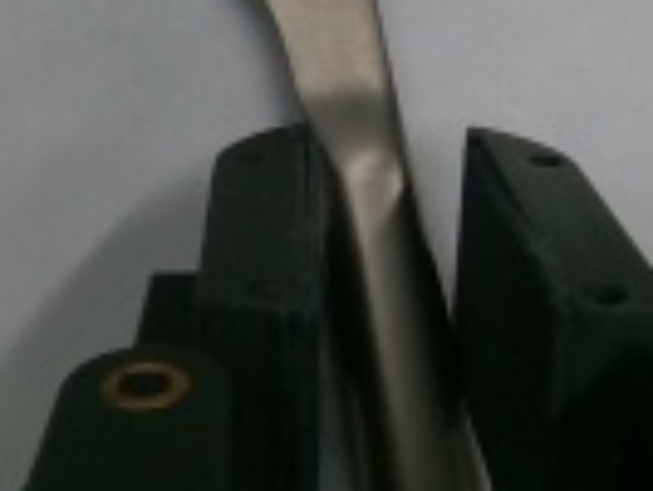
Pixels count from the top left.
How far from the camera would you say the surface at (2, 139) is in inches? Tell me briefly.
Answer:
4.5 inches or so.
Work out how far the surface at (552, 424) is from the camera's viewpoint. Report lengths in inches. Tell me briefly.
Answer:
Its depth is about 2.9 inches.
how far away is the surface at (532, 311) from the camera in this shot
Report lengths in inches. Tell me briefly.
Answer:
It's roughly 3.0 inches from the lens.
